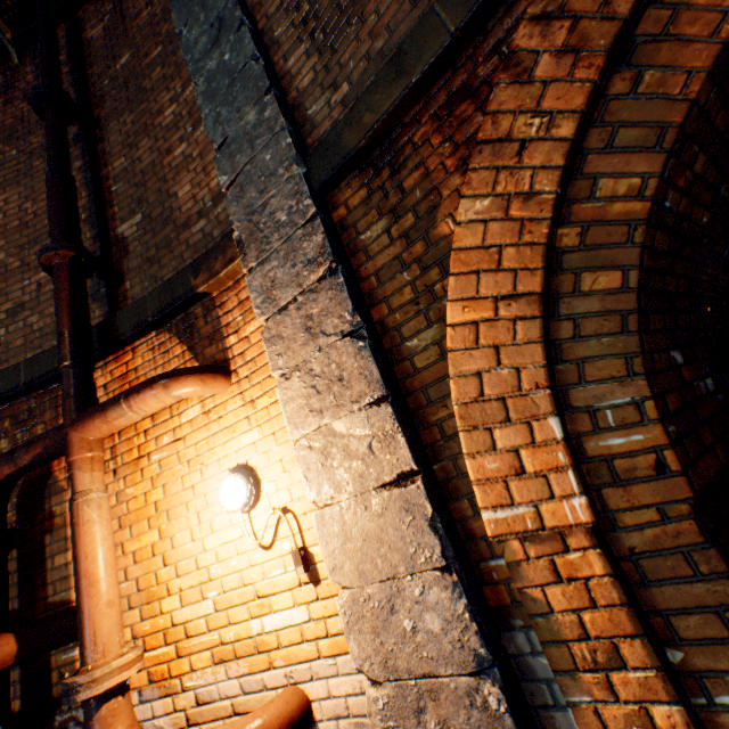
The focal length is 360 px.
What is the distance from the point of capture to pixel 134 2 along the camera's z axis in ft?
13.8

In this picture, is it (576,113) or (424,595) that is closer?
(576,113)

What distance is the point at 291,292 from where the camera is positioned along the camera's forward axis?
7.17ft

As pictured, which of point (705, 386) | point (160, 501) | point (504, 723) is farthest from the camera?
point (160, 501)

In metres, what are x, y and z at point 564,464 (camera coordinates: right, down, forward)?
(0.75, 0.37, 1.36)

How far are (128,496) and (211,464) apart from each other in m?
0.80

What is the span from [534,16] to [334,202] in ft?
4.22

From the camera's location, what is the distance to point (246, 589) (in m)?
2.26

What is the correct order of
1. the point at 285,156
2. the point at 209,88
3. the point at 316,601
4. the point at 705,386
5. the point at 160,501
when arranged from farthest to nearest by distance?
1. the point at 209,88
2. the point at 160,501
3. the point at 285,156
4. the point at 316,601
5. the point at 705,386

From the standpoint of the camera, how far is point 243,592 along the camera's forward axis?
2.27 metres

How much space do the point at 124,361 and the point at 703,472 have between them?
374cm

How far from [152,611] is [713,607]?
302 cm

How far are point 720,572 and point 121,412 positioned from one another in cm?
307

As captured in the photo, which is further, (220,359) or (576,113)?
(220,359)

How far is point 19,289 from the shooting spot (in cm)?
363

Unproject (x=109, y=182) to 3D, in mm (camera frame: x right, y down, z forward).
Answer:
(-2580, -1841, 3693)

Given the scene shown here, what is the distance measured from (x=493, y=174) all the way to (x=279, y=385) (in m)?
1.53

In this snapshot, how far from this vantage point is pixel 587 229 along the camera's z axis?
1456 mm

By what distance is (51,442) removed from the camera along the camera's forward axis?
99.9 inches

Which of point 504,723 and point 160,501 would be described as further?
point 160,501

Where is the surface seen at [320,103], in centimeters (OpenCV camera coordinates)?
(-30, -178, 248)

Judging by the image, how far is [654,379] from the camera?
140 centimetres

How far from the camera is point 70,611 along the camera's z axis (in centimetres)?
246
